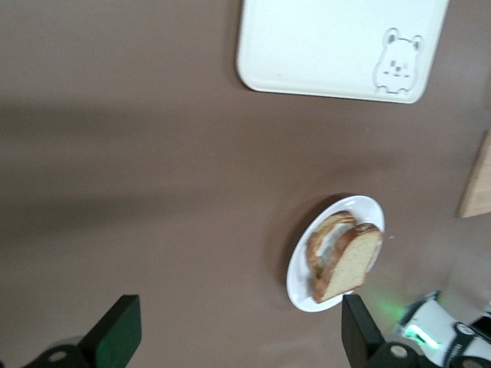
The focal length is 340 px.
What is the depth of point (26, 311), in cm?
34.6
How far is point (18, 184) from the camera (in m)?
0.31
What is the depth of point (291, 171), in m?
0.50
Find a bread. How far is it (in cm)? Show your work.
Position in the image: (353, 252)
Endpoints: (327, 299), (372, 224)
Apparent span = sqrt((372 - 327)^2 + (299 - 224)^2) = 87 px
Real span ≈ 14.6 cm
Depth = focal length * real span / apparent span = 340 * 14.6 / 87 = 57.1 cm
